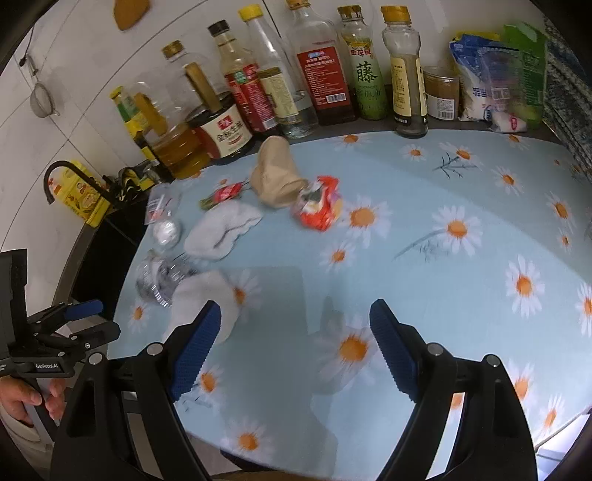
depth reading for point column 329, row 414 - 15 cm
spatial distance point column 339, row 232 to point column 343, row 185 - 7 cm
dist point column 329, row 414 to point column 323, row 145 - 34 cm
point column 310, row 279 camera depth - 22 cm
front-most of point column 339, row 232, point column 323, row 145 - point column 339, row 232
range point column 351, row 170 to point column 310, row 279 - 16 cm
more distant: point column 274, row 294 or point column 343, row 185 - point column 343, row 185
